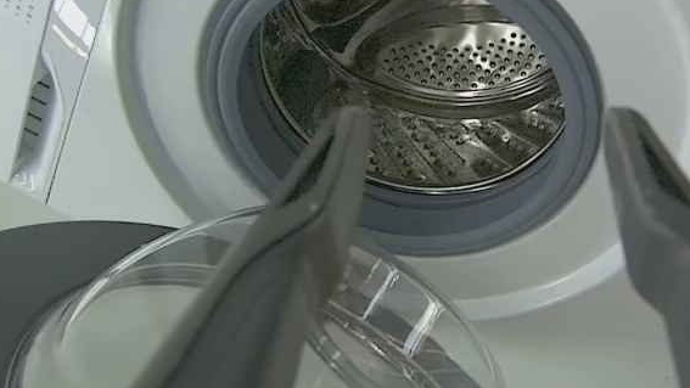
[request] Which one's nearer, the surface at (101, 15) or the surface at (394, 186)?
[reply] the surface at (101, 15)
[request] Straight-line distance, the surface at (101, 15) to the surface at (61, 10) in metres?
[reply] 0.035 m
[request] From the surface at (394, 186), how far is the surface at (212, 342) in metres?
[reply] 0.602 m
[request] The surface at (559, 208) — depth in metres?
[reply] 0.539 m
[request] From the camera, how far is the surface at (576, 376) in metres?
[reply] 0.693 m
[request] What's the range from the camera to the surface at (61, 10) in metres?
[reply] 0.507 m
